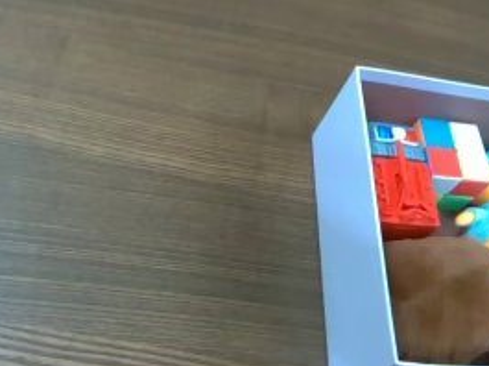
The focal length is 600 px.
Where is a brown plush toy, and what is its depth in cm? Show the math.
Location: (460, 317)
Endpoints: (451, 238), (466, 362)
Apparent span = √((466 − 451)² + (362 − 238)²) = 125 px
Physical span ≈ 6.9 cm
Distance = focal length × physical span ÷ apparent span = 600 × 6.9 ÷ 125 = 33.1 cm
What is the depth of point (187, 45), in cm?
49.1
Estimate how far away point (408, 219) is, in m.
0.373
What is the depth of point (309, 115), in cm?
48.2
